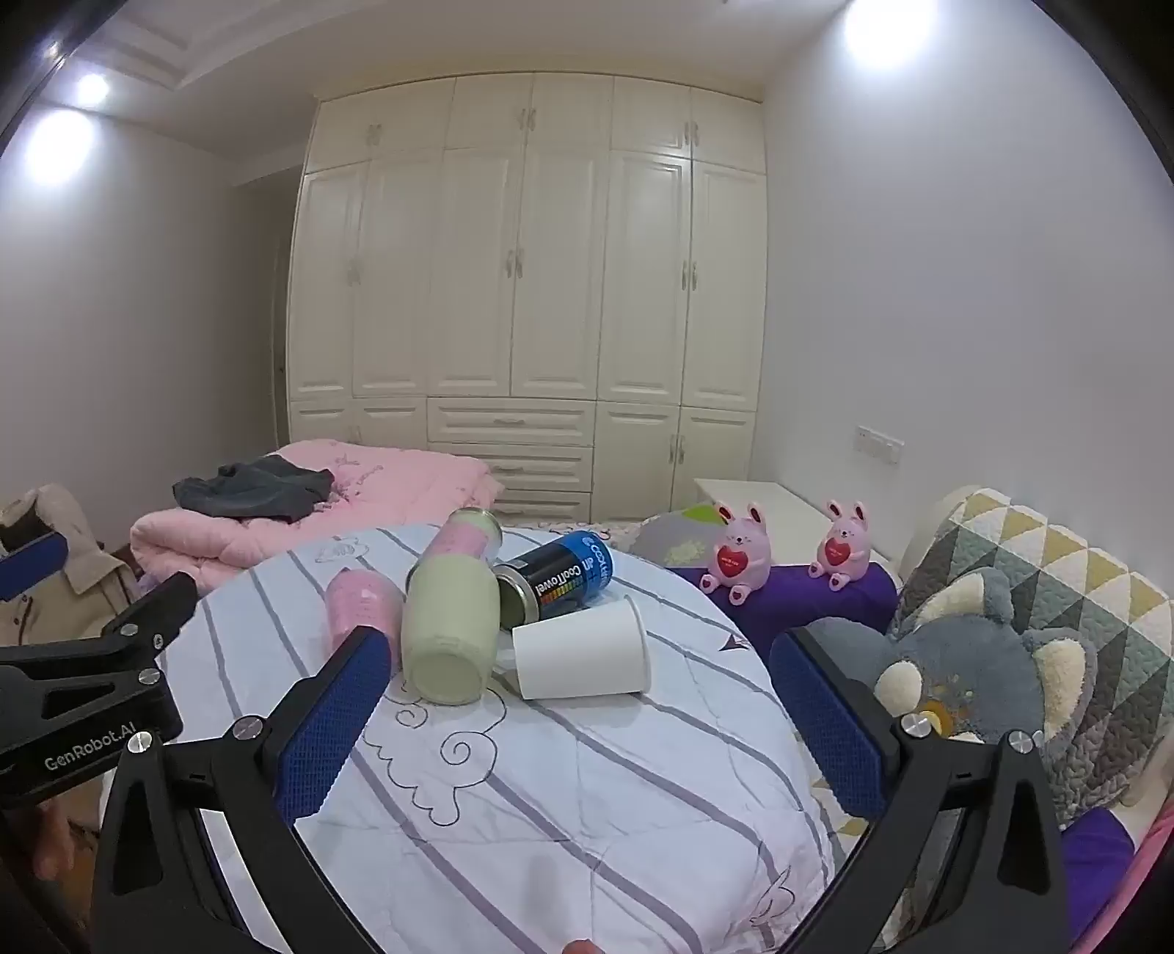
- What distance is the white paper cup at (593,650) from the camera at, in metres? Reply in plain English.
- The depth of the white paper cup at (593,650) is 0.283 m.
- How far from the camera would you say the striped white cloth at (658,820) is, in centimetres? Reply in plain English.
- Relative to the camera, the striped white cloth at (658,820) sits at a depth of 20.2 cm.
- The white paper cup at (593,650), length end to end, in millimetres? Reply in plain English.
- From one end to the other, the white paper cup at (593,650) is roughly 85 mm.
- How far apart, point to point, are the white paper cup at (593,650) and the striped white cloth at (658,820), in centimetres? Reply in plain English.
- distance from the white paper cup at (593,650) to the striped white cloth at (658,820) is roughly 11.8 cm
